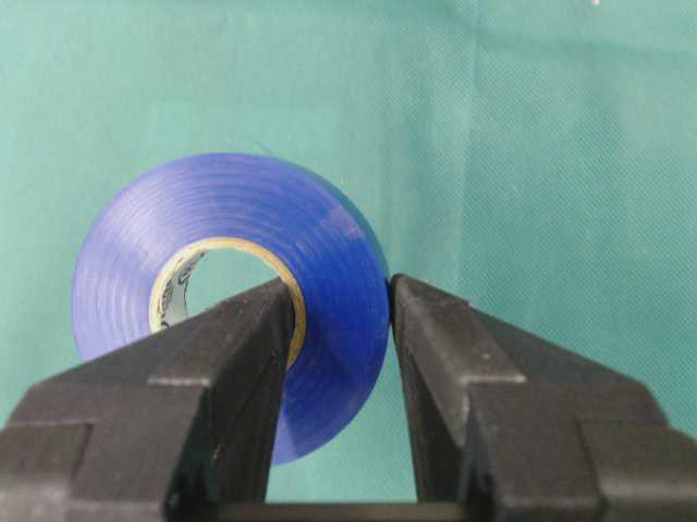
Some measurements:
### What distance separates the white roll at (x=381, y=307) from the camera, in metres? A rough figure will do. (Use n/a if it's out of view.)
n/a

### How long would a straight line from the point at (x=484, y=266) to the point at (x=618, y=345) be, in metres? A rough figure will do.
0.05 m

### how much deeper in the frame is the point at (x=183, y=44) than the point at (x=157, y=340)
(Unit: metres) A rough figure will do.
0.17 m

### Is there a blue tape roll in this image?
Yes

